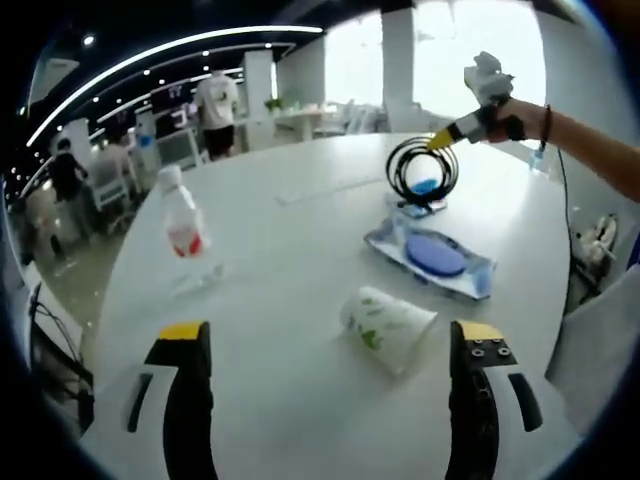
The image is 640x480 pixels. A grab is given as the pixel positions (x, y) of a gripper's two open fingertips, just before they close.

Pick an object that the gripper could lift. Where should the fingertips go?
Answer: [[346, 353], [401, 298]]

